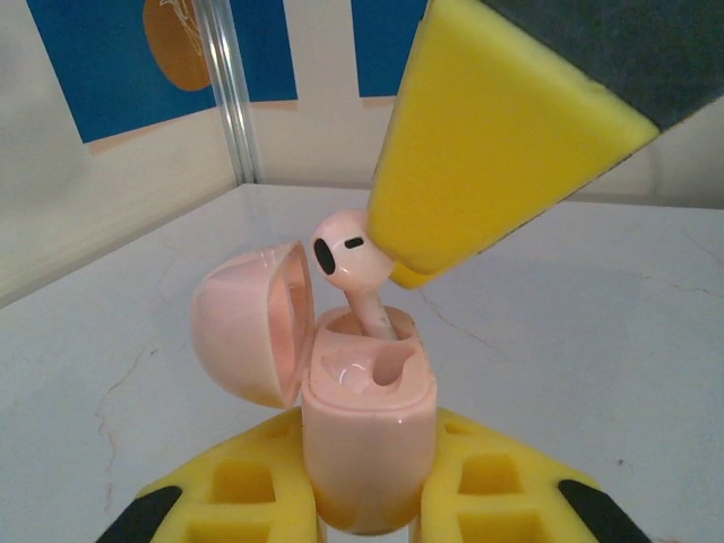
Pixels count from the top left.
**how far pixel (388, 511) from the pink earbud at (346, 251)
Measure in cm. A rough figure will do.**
The distance is about 4 cm.

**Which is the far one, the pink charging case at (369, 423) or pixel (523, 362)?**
I'd go with pixel (523, 362).

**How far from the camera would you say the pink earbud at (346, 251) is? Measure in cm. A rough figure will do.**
Roughly 7 cm from the viewpoint.

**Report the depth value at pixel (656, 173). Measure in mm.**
It's about 557 mm away.

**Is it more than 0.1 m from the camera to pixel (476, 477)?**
no

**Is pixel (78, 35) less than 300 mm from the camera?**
no

